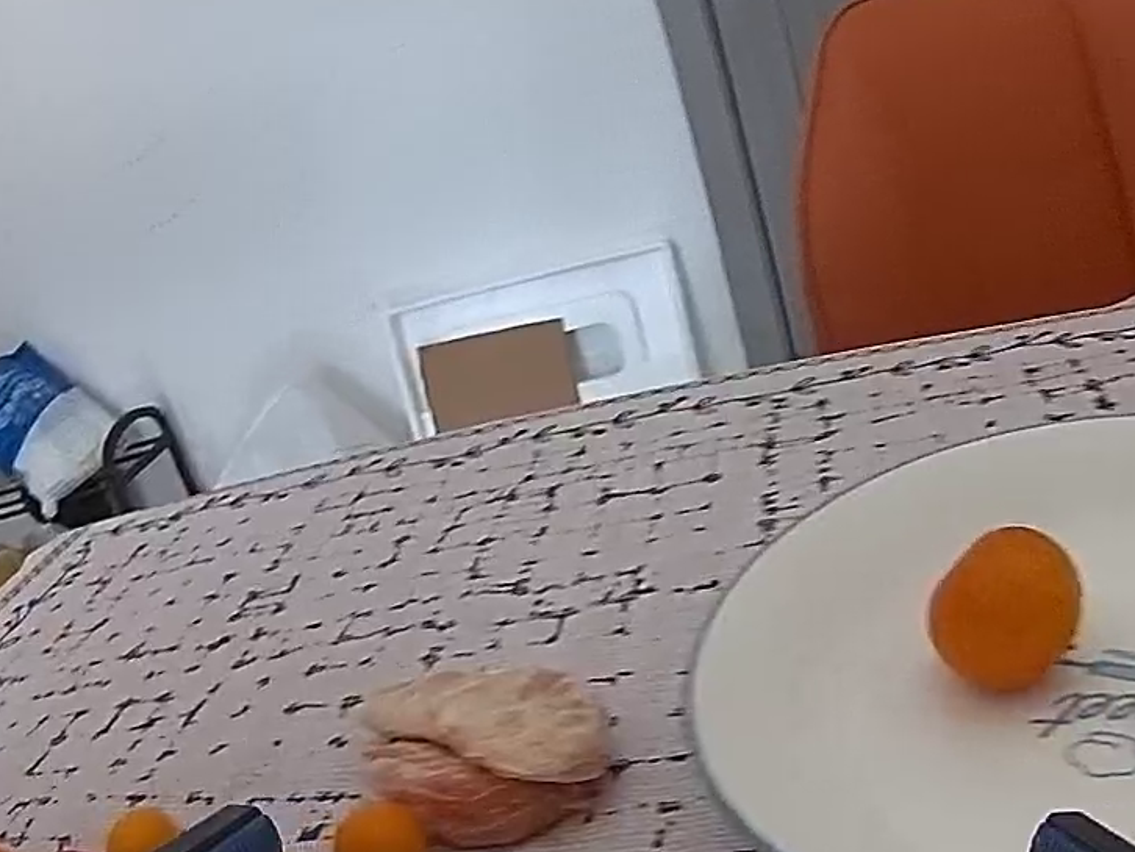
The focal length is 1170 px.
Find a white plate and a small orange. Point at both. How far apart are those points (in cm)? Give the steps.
White plate: pixel (896, 787), depth: about 26.5 cm
Small orange: pixel (1009, 602), depth: about 26.8 cm
Difference in the image plane: about 5.1 cm
Depth difference = 26.8 - 26.5 = 0.3 cm
Distance = sqrt(difference in the image plane^2 + depth difference^2) = sqrt(5.1^2 + 0.3^2) = 5.1 cm
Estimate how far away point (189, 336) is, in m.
1.89
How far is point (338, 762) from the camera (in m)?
0.34
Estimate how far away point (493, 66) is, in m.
1.64
